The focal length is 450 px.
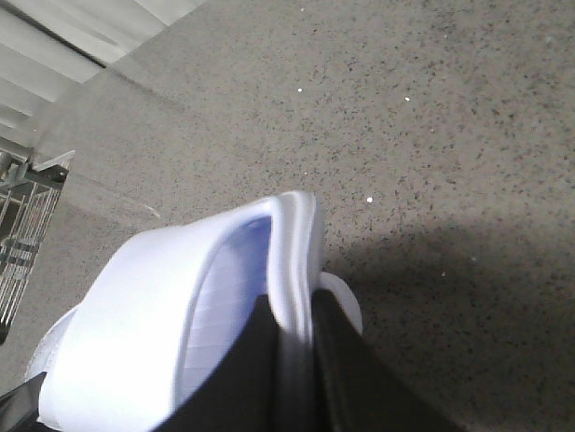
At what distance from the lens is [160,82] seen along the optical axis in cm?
66.2

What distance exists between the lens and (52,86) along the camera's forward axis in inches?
39.15

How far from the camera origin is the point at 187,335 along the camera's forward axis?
13.3 centimetres

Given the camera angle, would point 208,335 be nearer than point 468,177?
Yes

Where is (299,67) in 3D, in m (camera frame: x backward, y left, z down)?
(-0.438, -0.012, -0.143)

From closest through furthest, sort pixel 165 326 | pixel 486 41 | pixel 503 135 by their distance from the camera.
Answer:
pixel 165 326, pixel 503 135, pixel 486 41

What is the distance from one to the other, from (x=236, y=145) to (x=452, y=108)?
23.3 cm

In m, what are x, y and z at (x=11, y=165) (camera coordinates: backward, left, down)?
(-1.000, 0.594, -0.109)

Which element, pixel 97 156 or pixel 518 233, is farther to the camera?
pixel 97 156

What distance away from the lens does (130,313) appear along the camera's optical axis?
0.495ft

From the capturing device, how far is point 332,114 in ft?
1.25

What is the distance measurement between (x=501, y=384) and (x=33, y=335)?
0.63 meters

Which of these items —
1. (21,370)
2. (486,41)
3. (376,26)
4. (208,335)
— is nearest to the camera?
(208,335)

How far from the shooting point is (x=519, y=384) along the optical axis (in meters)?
0.22

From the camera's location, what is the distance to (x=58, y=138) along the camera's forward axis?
0.92 meters

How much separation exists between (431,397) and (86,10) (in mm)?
738

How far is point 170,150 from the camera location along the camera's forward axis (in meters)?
0.57

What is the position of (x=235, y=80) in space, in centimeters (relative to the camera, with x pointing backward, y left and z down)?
(-51.6, 5.9, -15.3)

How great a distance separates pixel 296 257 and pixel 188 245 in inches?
2.25

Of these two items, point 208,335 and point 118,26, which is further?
point 118,26

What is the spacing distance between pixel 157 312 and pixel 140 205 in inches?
17.66

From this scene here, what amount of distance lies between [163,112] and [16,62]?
519 millimetres

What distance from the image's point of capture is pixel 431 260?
27.3 cm
